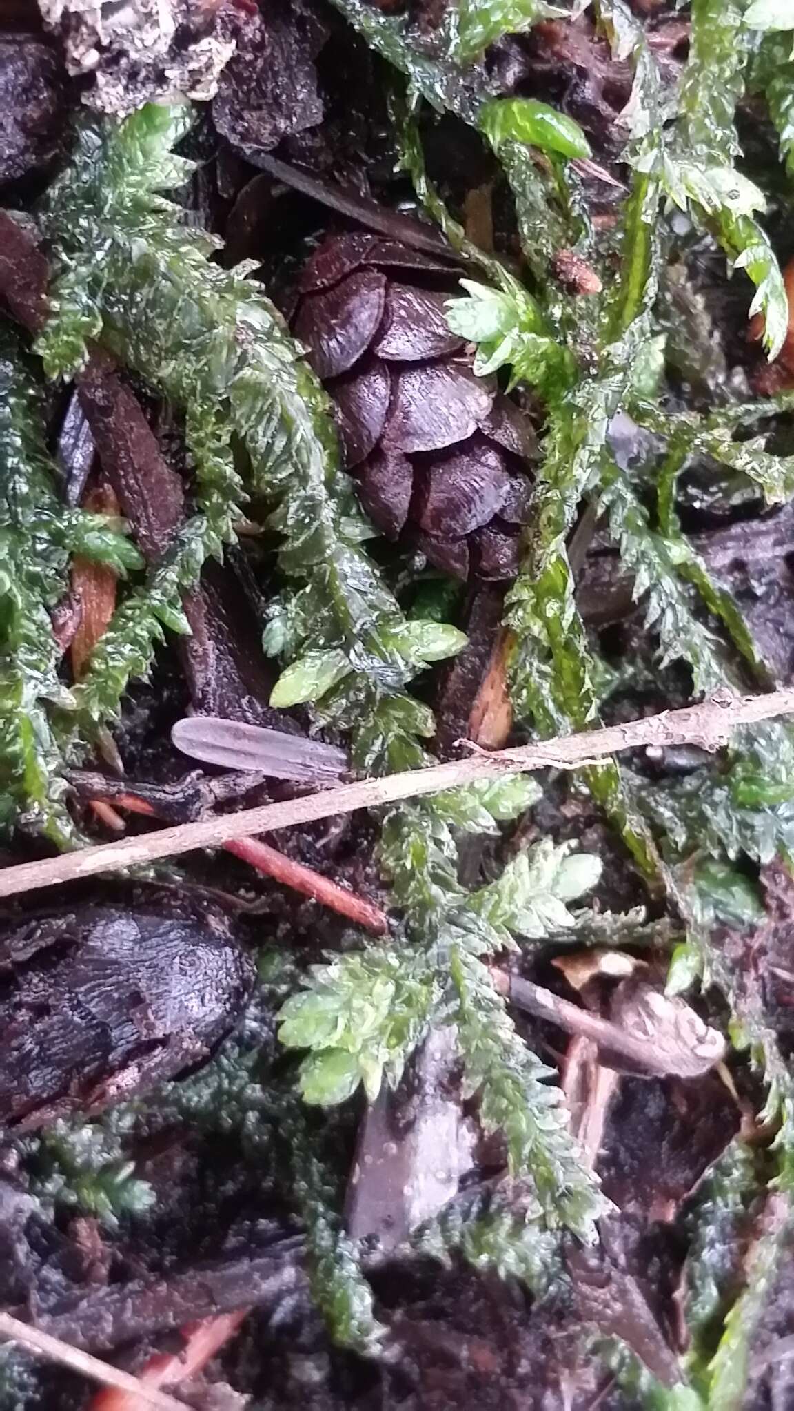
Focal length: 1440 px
Straight-line distance, the thin pale stick at pixel <616, 1035> to the brown pine cone at pixel <414, 405>: 3.5 centimeters.
The camera sees the fallen branch fragment at pixel <290, 875> at a depth of 7.3 centimeters.
The scene depth at the thin pale stick at pixel <616, 1035> is 7.6 centimeters.
The real-world length of the fallen branch fragment at pixel <290, 875> comes to approximately 1.6 centimeters.
Measured from the camera, the brown pine cone at pixel <414, 405> is 7.0 centimeters away.
